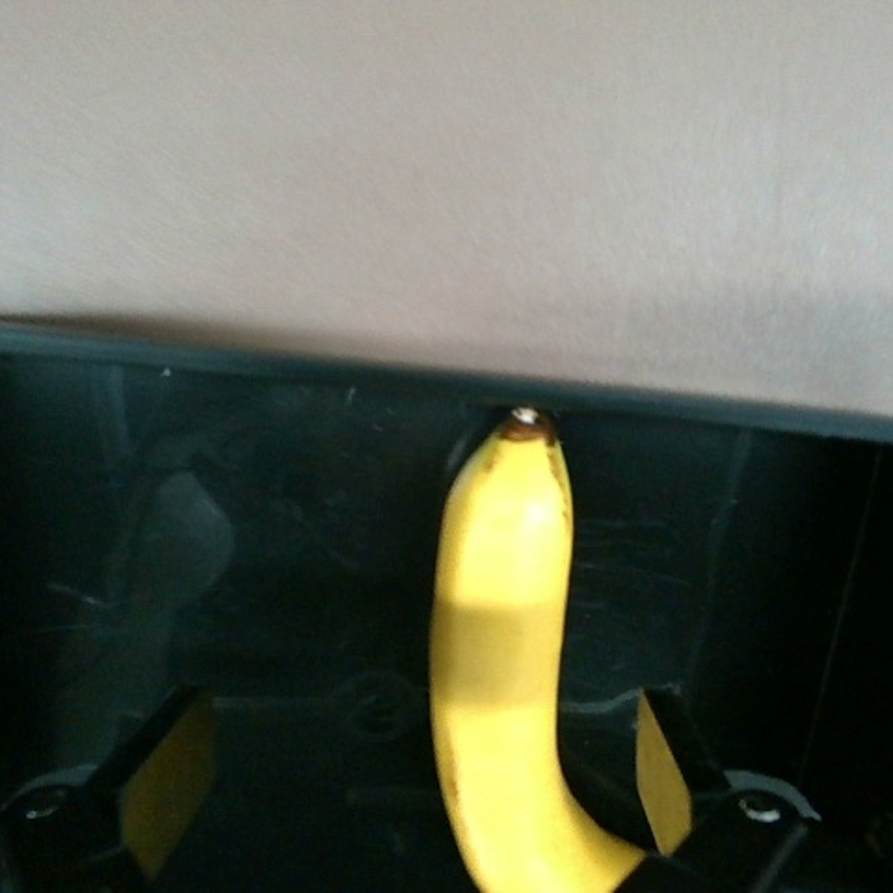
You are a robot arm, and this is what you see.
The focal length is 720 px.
<question>Identify whether the end effector should move up or down in the wrist image to point at the banana at (525, 836). Reply in plain English.</question>
<answer>Judging by the wrist camera, the tool tip reaches alignment with the banana at (525, 836) by moving down.</answer>
<question>Checking alignment with the banana at (525, 836): does the arm go left or right? Reply in plain English.</question>
<answer>For alignment with the banana at (525, 836), the direction of travel is right.</answer>
<question>what's the forward distance to the banana at (525, 836) from the fingertips along the gripper's pointing direction
Reply in plain English.</question>
<answer>Counting only the direction the gripper points, the banana at (525, 836) is ahead of the jaw tips by 3.5 cm.</answer>
